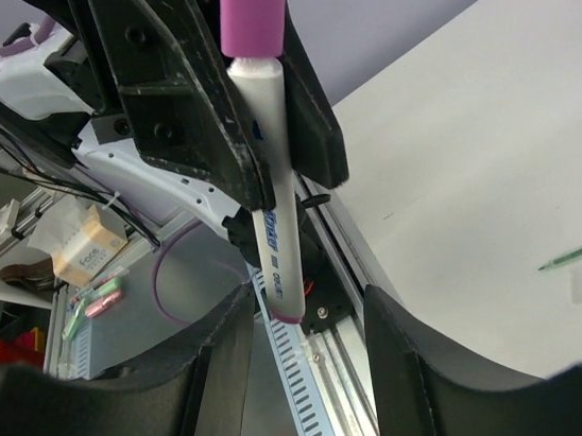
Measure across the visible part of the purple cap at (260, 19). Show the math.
Actual size ≈ 1.3 cm
Opposite edges: (221, 19), (284, 19)
Size in the image = 284 − 221 = 63 px
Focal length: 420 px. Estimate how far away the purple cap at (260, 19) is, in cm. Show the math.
Depth = focal length × actual size ÷ size in the image = 420 × 1.3 ÷ 63 = 8.7 cm
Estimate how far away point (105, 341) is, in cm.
71.1
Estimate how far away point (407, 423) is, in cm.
8.1
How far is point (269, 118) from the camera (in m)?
0.094
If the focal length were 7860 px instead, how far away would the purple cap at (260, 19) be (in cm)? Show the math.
Depth = focal length × actual size ÷ size in the image = 7860 × 1.3 ÷ 63 = 162.2 cm
